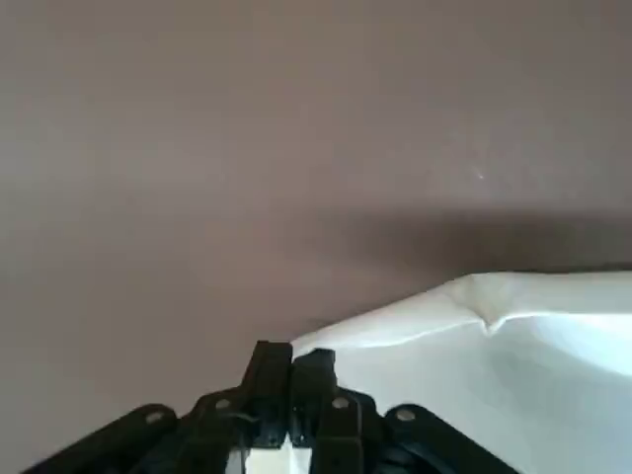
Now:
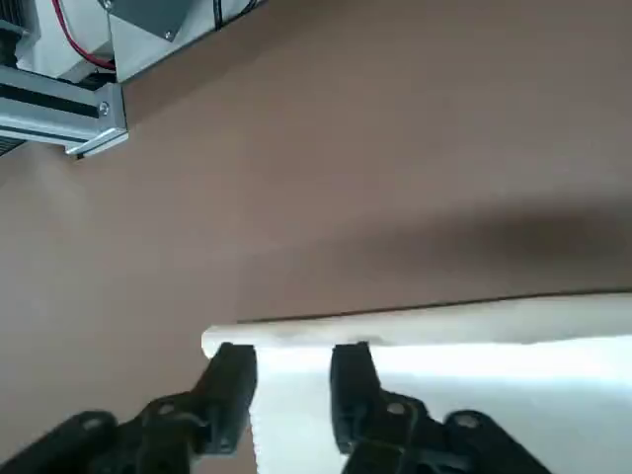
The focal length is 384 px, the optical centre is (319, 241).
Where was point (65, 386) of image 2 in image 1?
out of view
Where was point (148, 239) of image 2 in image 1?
[74, 36]
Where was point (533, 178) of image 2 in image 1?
[432, 15]
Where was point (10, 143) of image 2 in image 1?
out of view
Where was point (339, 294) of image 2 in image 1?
[247, 107]
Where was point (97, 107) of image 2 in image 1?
out of view
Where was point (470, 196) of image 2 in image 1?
[378, 25]
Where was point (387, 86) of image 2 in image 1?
out of view
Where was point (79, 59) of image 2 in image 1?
out of view
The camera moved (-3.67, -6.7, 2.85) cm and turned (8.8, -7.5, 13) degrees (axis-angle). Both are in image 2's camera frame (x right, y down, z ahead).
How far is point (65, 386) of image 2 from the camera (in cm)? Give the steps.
Match in image 1: out of view, so can't triangulate
Depth ≈ 37.7 cm
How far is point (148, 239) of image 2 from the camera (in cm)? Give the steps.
Match in image 1: (74, 36)
Lens distortion: small
Without the rotation = (74, 36) rotated by (-8.8, 7.5, -13) degrees = (122, 164)
Shift in y = 164 - 239 = -75 px
Pixels from centre = 164 - 241 = -77 px
Depth = (focal length * move down - pixels from centre * move ahead) / shift = (384 * (-6.7) - (-77) * 2.85) / (-75) = (-2572.8 - (-219.45)) / (-75) = -2353.35 / (-75) = 31.4 cm
